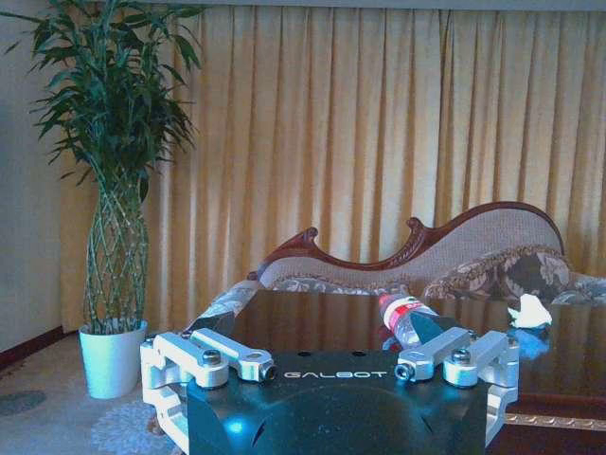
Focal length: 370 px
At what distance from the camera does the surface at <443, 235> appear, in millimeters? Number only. 2045
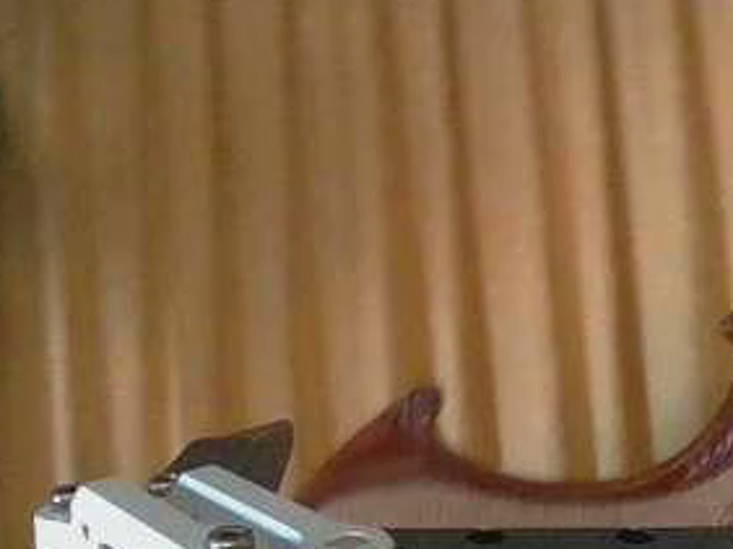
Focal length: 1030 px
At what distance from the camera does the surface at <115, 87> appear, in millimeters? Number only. 2378
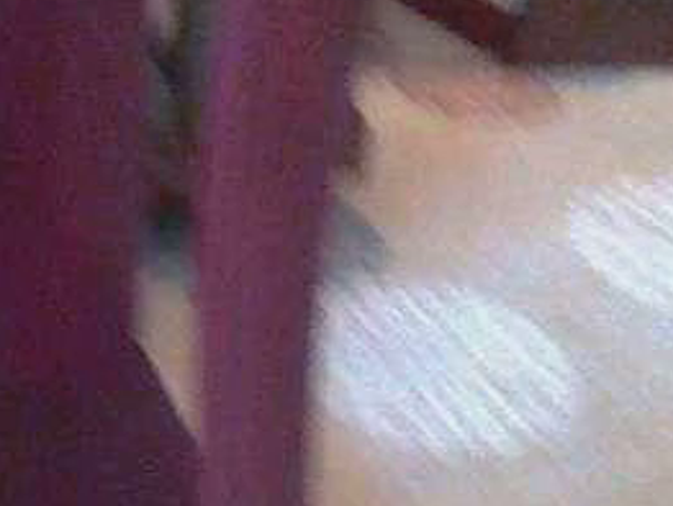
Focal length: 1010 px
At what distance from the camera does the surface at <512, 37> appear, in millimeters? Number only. 2057
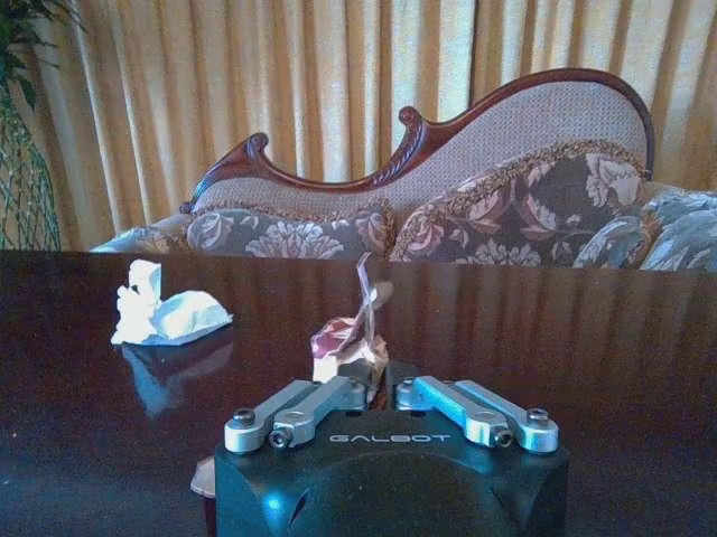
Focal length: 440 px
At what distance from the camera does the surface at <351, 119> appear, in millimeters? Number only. 2063
